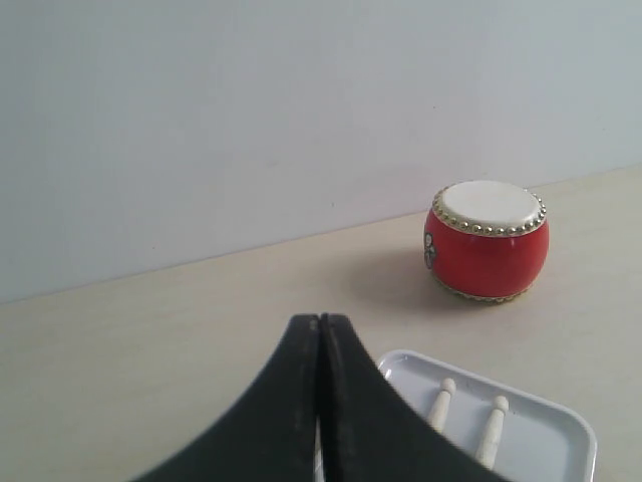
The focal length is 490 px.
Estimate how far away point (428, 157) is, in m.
0.727
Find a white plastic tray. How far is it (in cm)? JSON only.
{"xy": [549, 444], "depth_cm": 41.5}
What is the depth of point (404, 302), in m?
0.588
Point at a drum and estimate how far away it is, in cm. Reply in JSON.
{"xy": [487, 226], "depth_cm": 53.3}
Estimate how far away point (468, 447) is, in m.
0.418
